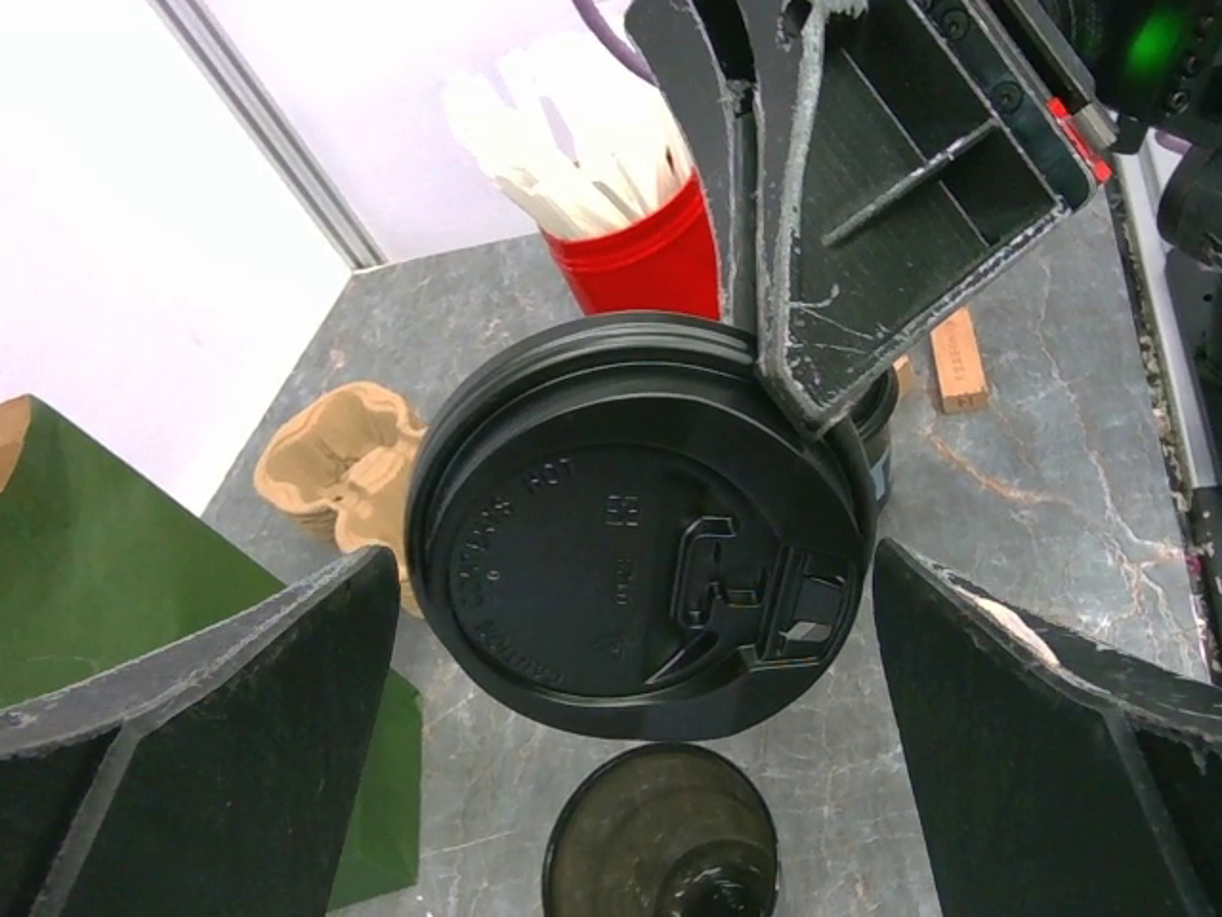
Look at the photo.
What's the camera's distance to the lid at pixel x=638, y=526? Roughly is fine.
14 cm
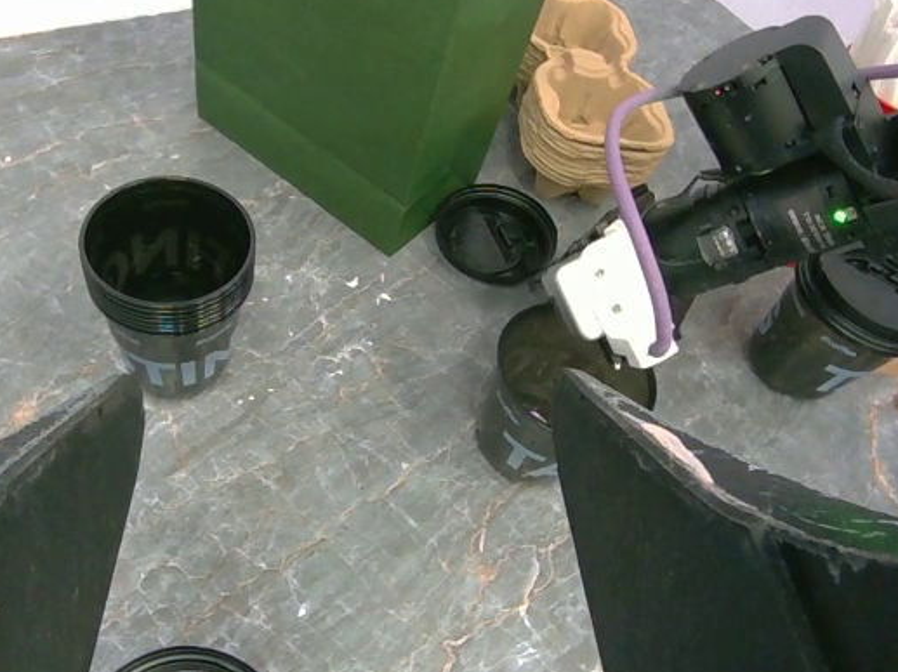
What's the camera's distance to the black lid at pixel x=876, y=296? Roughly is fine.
46 cm
